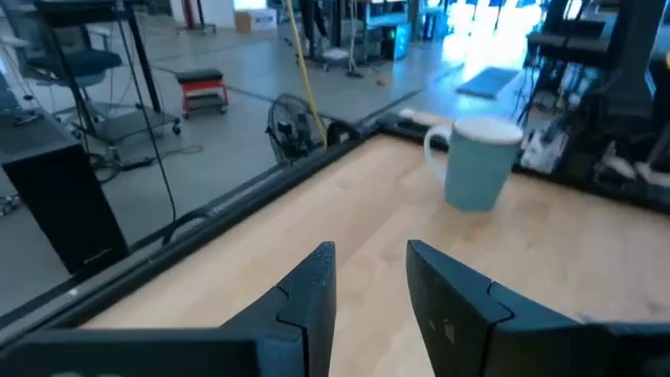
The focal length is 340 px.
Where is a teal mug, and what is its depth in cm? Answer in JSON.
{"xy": [483, 139], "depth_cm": 43.9}
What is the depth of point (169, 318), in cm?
34.0
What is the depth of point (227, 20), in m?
5.824
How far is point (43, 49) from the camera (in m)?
2.466
